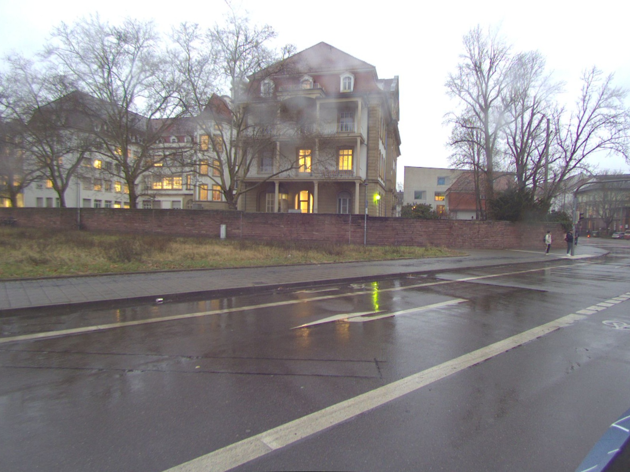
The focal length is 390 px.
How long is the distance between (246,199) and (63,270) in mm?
37011

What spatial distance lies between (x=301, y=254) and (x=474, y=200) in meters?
58.3

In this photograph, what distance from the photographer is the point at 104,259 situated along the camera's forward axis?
11.7 meters

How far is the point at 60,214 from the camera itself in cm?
4078

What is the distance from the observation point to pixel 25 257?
1085 cm

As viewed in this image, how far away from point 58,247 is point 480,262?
17337 mm

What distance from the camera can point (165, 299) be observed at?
8.26 m

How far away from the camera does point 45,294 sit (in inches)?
300

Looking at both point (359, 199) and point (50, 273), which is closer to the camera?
point (50, 273)

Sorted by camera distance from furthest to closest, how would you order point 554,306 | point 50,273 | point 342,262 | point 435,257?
point 435,257 > point 342,262 > point 50,273 > point 554,306

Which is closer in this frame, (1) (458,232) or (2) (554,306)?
(2) (554,306)

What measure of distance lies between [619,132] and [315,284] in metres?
33.6

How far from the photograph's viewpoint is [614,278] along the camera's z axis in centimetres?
1389

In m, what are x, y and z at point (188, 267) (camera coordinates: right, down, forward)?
(-3.81, 0.92, 11.73)

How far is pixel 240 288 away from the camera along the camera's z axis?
9559mm

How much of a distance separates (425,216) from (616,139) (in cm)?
1610

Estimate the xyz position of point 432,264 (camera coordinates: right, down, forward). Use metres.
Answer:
(4.86, 1.15, 16.23)

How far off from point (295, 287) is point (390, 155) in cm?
4581

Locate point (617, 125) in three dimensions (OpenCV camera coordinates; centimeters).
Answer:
(2696, -952, 3505)

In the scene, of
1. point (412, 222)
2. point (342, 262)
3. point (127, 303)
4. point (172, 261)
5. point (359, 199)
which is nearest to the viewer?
point (127, 303)

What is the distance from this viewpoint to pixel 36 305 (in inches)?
271

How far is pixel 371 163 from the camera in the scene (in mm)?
42650

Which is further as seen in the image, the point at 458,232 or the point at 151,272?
the point at 458,232
